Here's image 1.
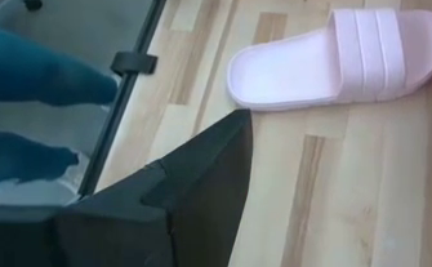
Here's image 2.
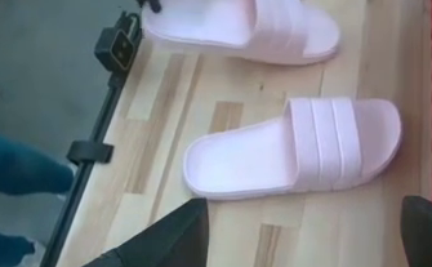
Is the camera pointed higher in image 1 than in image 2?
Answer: no
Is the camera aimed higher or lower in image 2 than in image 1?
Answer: higher
